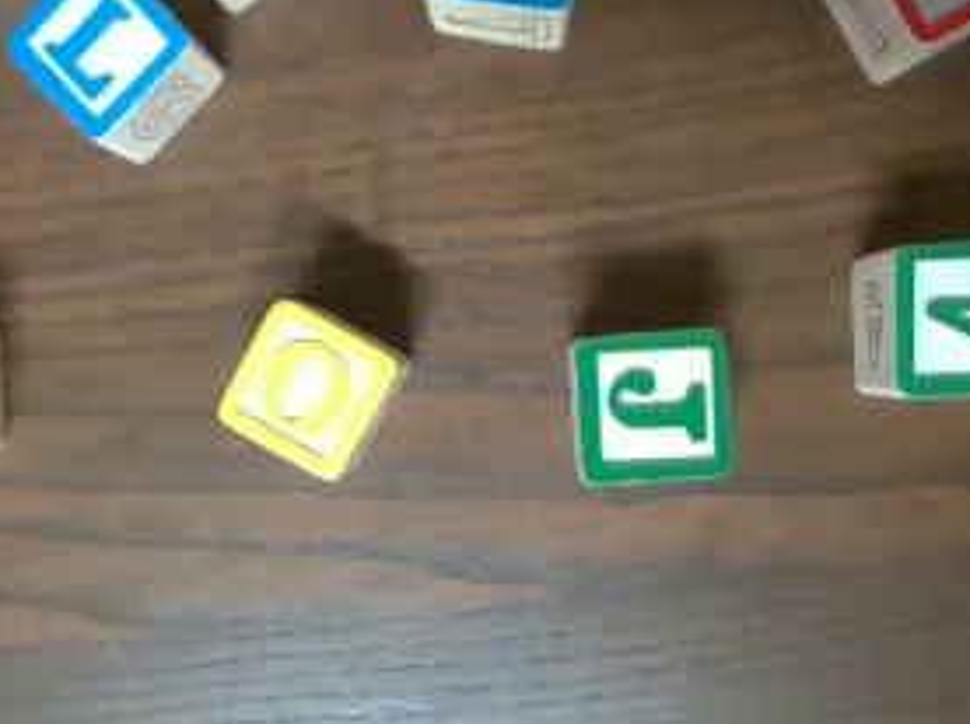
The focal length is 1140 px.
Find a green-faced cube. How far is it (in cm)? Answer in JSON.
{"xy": [957, 323], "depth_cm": 22.1}
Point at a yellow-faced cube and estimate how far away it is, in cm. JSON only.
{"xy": [320, 375], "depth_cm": 23.9}
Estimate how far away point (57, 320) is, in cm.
27.7
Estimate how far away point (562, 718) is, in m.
0.27
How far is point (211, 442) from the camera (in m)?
0.28
